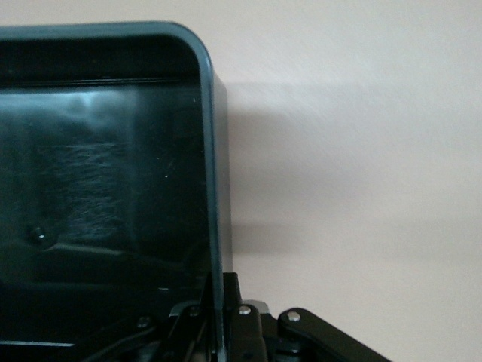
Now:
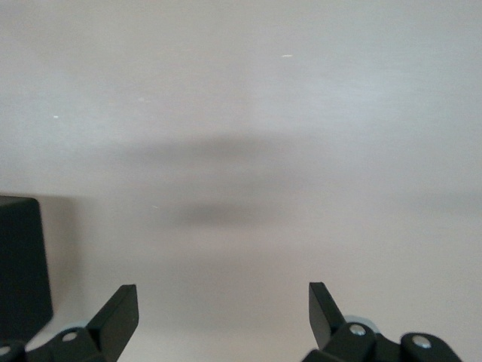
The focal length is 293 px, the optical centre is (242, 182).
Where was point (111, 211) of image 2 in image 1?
out of view
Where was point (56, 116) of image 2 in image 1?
out of view
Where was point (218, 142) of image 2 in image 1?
out of view
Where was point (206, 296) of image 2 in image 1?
out of view
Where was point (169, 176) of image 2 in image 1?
out of view
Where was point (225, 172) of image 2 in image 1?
out of view
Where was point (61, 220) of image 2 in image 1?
out of view
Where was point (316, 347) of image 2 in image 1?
on the gripper
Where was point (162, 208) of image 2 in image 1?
out of view
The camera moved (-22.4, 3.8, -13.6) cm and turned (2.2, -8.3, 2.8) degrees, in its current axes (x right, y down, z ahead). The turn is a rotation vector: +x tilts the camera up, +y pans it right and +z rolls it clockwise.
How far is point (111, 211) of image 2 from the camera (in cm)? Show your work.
Match in image 1: out of view, so can't triangulate
Estimated depth ≈ 45.5 cm
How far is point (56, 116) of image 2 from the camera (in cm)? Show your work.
Match in image 1: out of view, so can't triangulate
Estimated depth ≈ 43.8 cm
